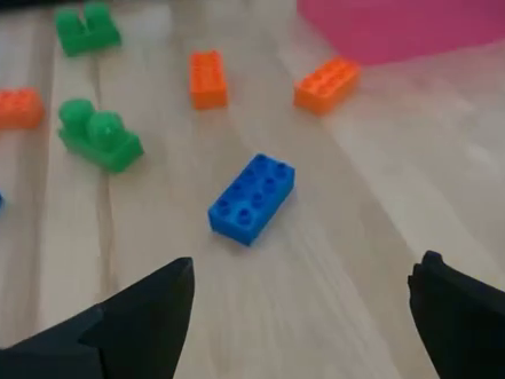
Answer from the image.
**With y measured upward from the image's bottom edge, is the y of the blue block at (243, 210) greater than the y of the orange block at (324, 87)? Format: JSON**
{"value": "no"}

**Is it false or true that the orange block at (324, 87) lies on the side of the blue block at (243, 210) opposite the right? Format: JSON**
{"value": "false"}

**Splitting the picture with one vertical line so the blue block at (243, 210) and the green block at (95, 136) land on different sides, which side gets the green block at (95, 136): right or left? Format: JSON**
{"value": "left"}

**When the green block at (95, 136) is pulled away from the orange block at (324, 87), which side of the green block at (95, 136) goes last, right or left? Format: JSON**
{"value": "right"}

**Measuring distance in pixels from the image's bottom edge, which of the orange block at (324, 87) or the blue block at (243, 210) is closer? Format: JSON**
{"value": "the blue block"}

